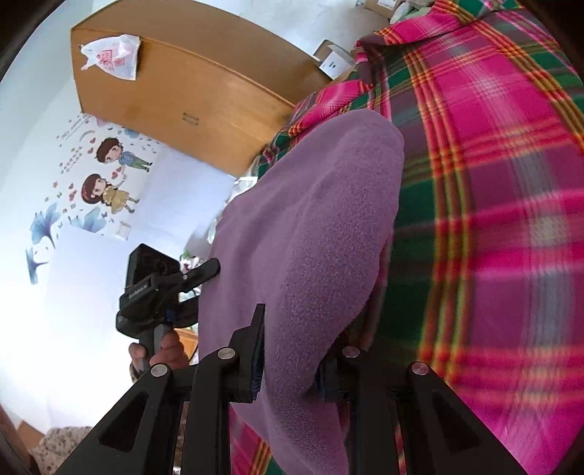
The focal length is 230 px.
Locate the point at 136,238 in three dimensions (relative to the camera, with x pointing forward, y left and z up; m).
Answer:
(1.159, 0.952, 0.079)

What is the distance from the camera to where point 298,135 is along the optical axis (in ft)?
1.299

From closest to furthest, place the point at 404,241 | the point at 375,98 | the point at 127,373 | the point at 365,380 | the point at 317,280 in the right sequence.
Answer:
the point at 365,380, the point at 317,280, the point at 404,241, the point at 375,98, the point at 127,373

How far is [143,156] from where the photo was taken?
1.183m

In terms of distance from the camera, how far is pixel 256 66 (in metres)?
0.757

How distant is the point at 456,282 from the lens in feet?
0.339

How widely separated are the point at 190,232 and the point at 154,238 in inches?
9.59

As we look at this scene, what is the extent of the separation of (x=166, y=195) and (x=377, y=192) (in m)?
1.495

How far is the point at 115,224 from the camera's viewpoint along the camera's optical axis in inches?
42.63

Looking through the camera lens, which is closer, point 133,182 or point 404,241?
point 404,241

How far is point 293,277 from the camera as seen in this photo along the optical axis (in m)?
0.090

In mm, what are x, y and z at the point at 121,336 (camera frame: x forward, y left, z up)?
(1030, 1044, -525)

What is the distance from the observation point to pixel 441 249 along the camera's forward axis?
0.119 meters

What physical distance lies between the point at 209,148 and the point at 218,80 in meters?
0.540

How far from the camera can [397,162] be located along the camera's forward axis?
0.105 meters

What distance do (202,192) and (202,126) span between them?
0.482m

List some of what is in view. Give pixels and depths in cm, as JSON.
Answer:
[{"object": "wooden wardrobe", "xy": [183, 84], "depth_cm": 75.1}]

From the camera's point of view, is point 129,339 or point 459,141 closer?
point 459,141
